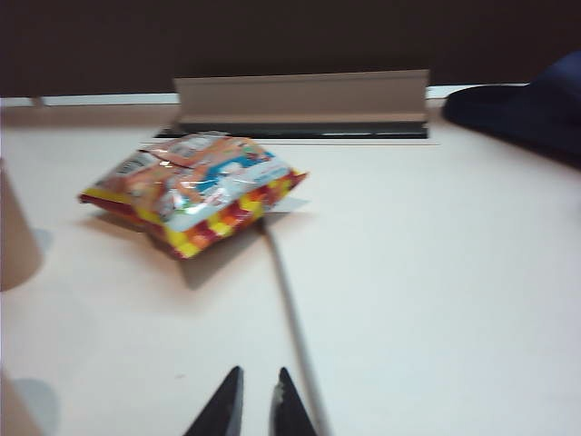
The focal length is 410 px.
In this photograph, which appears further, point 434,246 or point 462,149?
point 462,149

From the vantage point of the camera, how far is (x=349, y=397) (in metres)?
0.231

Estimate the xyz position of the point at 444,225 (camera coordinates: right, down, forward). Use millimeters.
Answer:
(127, 8, 354)

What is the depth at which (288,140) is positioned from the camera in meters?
0.537

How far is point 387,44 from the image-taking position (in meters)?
0.559

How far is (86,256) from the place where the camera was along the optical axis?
36.9 centimetres

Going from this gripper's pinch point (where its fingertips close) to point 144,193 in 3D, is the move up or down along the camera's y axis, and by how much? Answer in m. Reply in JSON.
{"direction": "up", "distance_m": 0.057}

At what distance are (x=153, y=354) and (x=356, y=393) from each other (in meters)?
0.133

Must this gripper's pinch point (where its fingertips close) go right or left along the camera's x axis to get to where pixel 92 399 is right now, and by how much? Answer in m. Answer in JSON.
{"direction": "left", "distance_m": 0.113}

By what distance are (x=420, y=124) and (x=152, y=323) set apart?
41.0 cm

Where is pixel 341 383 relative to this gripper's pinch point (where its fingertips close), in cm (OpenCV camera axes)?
(3.5, 5.9, 14.3)

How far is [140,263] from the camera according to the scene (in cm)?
35.2

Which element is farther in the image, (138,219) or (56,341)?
(138,219)

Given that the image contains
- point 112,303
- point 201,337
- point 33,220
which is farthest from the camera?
point 33,220

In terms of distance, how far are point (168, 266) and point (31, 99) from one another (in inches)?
23.96

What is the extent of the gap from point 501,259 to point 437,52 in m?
0.348

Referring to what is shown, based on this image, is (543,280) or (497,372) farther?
(543,280)

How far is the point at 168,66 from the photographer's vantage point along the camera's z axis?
649 mm

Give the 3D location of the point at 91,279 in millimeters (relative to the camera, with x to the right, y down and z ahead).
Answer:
(-168, 52, 342)

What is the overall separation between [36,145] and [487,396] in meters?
0.647

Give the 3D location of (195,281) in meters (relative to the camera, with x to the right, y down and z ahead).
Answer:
(-0.079, 0.051, 0.326)

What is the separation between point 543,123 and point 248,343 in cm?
36.5

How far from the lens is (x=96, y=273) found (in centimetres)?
34.7

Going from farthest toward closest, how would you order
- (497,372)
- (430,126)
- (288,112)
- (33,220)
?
(288,112), (430,126), (33,220), (497,372)

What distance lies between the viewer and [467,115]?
50.9cm

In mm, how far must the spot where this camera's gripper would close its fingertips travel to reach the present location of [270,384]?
160

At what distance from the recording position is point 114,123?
2.134 feet
